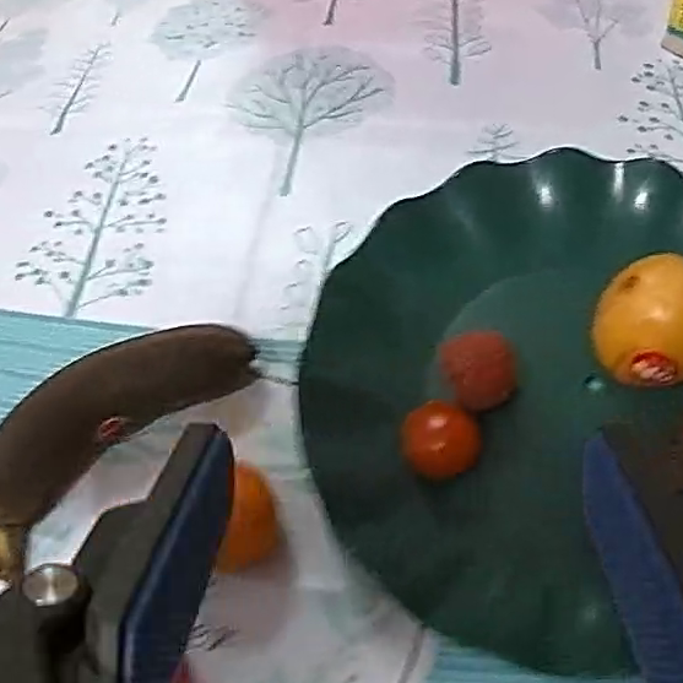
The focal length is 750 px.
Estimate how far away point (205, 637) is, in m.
0.253
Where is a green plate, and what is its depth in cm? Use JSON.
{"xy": [516, 247], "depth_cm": 35.5}
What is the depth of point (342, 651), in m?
0.249
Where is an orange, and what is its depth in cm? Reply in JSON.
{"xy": [251, 535], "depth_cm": 25.5}
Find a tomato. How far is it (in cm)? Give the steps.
Position in the image: (442, 440)
Edges: (420, 406), (461, 474)
Apparent size = √((461 - 420)² + (474 - 406)²) = 79 px
Actual size ≈ 3.0 cm
Distance = focal length · actual size / apparent size = 750 · 3.0 / 79 = 28.5 cm
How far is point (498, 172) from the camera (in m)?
0.361
